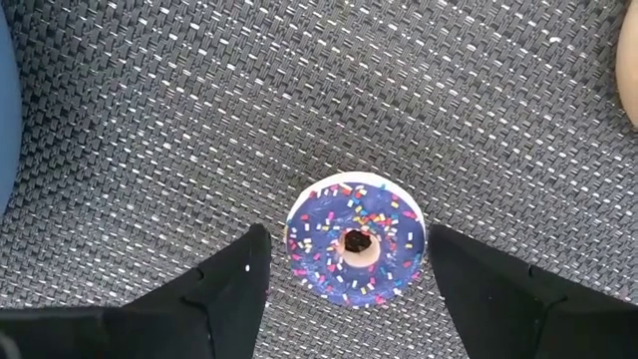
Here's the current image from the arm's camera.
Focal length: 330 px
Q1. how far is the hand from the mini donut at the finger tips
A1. Around 0.8 cm

